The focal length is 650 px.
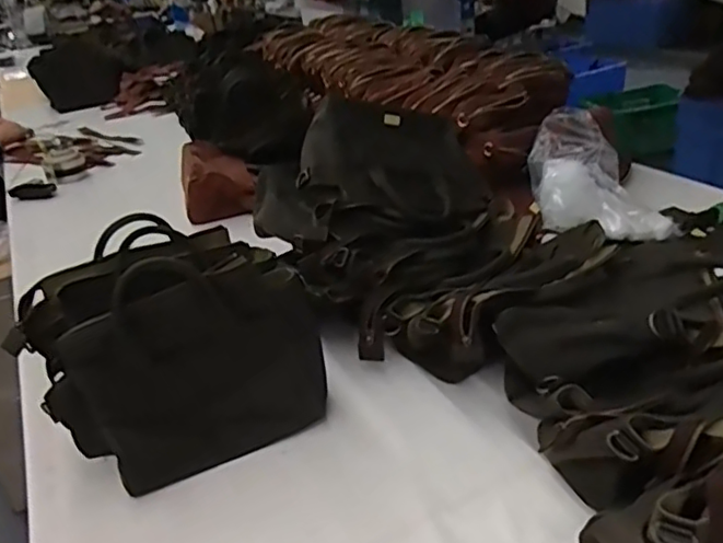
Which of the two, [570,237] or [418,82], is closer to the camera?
[570,237]

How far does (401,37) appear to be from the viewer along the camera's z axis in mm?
1763

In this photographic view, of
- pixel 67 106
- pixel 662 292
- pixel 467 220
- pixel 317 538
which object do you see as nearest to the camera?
pixel 317 538

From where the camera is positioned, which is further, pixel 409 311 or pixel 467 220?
pixel 467 220

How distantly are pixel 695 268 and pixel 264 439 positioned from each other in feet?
1.780

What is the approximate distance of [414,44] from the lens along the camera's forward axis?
167.4cm

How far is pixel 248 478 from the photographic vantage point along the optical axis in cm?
71.1

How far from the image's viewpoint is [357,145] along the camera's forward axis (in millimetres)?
999

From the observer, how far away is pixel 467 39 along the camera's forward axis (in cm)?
157.7

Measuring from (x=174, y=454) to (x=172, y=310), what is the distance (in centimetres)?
16.1

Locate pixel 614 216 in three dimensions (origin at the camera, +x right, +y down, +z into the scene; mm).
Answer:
(404, -88, 1040)

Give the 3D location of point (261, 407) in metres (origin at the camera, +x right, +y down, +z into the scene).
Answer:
(-0.116, 0.159, 0.762)

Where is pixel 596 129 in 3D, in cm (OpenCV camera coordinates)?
(42.5, -25.6, 117.7)

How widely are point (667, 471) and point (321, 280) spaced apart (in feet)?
1.543

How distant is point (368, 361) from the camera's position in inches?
33.40

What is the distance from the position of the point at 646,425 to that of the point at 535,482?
0.167 m

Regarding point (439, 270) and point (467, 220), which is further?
point (467, 220)

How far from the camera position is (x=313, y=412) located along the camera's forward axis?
0.775m

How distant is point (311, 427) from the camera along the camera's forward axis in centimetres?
76.8

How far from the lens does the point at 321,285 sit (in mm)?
846

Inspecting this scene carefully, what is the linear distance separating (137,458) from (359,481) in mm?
246

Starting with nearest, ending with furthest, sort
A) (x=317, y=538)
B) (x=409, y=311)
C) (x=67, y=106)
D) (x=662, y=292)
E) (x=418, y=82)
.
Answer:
(x=317, y=538), (x=662, y=292), (x=409, y=311), (x=418, y=82), (x=67, y=106)

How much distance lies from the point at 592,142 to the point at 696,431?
30.56 inches
